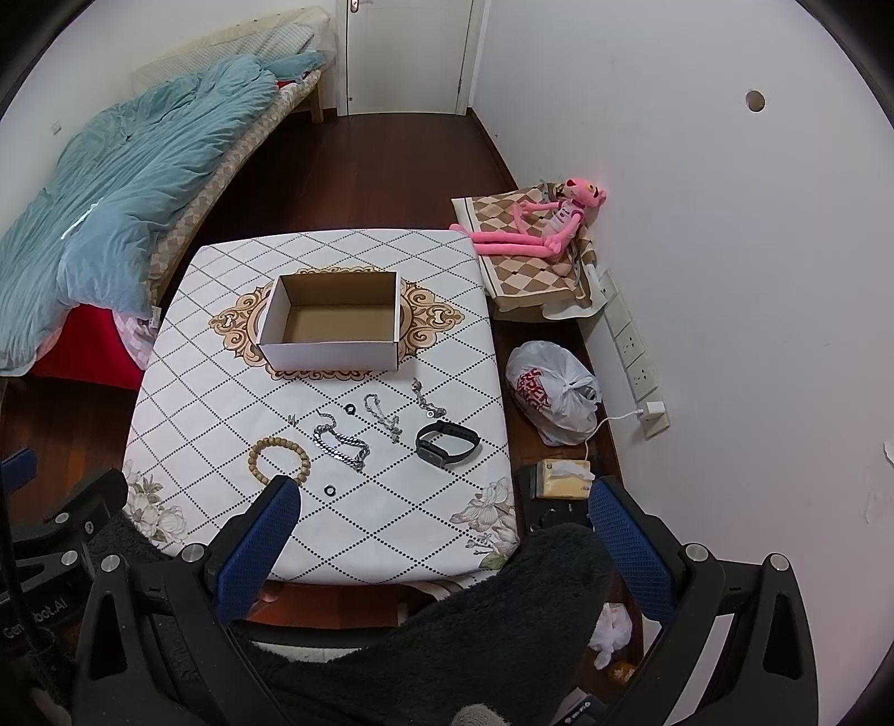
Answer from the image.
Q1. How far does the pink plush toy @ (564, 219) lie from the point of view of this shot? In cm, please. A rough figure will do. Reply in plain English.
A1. From where the picture was taken, the pink plush toy @ (564, 219) is about 84 cm away.

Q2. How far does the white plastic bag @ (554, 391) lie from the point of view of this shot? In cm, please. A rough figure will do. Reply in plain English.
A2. From where the picture was taken, the white plastic bag @ (554, 391) is about 78 cm away.

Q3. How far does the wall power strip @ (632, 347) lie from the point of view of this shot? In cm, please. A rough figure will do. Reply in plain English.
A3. From where the picture was taken, the wall power strip @ (632, 347) is about 75 cm away.

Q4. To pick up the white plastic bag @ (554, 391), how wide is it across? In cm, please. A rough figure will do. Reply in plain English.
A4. The physical width of the white plastic bag @ (554, 391) comes out to 20 cm.

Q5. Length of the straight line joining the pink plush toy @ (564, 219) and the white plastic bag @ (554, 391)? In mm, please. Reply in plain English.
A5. The straight-line distance between the pink plush toy @ (564, 219) and the white plastic bag @ (554, 391) is 483 mm.

